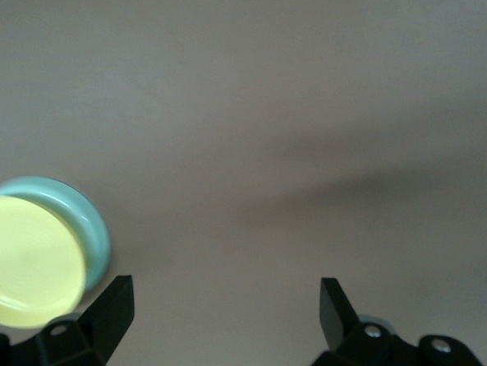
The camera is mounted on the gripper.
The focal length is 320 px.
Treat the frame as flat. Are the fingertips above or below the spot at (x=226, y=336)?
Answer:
above
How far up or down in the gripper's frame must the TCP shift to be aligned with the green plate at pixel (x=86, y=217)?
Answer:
down by 1.2 in
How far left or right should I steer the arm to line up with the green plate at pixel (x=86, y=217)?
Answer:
left by 7.9 in
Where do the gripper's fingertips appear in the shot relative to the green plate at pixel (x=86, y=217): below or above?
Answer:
below
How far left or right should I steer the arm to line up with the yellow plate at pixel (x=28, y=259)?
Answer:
left by 10.5 in
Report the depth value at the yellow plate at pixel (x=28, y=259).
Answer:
15.5 in
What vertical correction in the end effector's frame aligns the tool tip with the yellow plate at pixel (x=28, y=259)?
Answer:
down by 3.1 in
